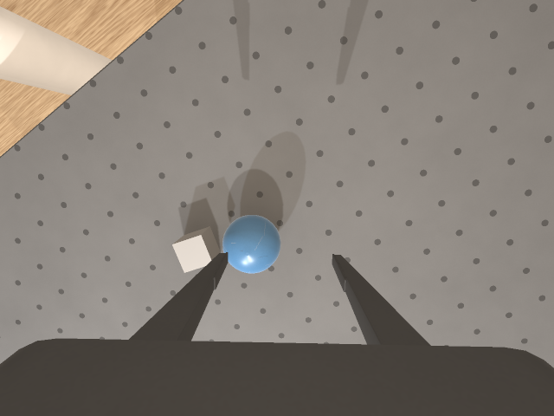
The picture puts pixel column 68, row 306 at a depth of 260 millimeters.
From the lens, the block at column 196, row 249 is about 217 millimeters away.
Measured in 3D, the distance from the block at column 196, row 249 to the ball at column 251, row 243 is 49 millimeters.
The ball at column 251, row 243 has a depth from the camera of 195 millimeters.
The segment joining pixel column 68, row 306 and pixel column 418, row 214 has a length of 308 millimeters.
